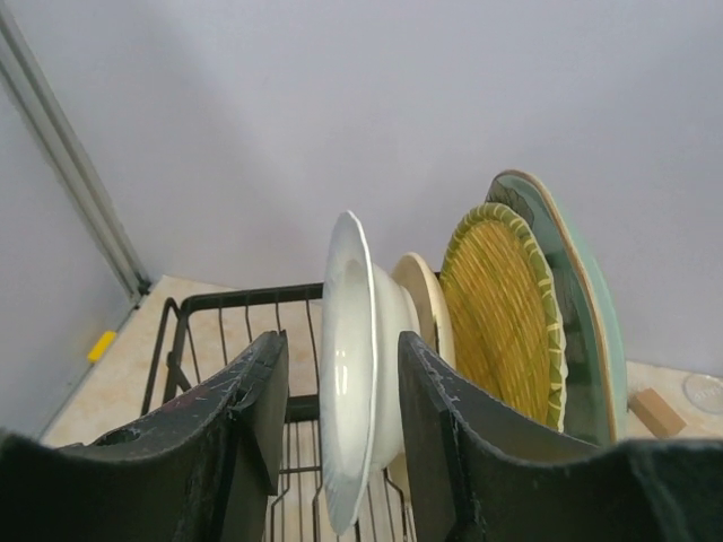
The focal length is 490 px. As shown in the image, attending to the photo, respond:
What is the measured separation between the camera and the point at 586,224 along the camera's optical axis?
49.7 centimetres

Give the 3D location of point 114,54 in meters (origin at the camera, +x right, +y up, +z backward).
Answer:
(-0.254, 0.223, -0.495)

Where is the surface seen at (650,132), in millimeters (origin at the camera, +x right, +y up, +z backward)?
(247, 118, -420)

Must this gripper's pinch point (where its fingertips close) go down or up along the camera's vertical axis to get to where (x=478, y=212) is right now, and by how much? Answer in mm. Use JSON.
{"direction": "up", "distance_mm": 57}

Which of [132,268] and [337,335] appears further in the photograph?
[132,268]

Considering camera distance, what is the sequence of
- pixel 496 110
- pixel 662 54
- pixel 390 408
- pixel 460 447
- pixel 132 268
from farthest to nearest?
1. pixel 132 268
2. pixel 496 110
3. pixel 662 54
4. pixel 390 408
5. pixel 460 447

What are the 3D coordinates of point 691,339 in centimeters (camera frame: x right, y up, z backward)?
(38.0, -7.9, -56.3)

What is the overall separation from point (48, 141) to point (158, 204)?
14.2 cm

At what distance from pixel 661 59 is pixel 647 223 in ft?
0.528

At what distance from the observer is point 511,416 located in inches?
3.34

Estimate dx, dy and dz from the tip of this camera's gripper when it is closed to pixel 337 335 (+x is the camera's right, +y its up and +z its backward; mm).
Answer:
(-11, -25, -198)

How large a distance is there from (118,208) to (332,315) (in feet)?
1.519

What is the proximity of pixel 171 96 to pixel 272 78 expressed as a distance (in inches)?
4.88

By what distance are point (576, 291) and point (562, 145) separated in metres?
0.289

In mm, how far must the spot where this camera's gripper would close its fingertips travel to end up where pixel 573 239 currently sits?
116

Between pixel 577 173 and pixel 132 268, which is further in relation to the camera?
pixel 132 268

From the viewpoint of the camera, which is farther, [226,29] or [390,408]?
[226,29]

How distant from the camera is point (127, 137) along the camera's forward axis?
0.571m

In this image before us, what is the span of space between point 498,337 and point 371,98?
271 mm

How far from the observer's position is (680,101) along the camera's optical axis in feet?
1.299

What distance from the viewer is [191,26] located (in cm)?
45.5

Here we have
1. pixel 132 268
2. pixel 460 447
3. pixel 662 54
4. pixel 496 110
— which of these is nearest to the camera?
pixel 460 447

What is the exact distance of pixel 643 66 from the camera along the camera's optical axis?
1.268ft

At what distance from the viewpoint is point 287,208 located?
0.587 metres

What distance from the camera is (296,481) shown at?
0.523 m

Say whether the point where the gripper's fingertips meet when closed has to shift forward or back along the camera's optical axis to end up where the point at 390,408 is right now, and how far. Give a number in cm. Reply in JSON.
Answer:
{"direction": "forward", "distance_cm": 8.1}

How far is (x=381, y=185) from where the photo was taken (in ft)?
1.738
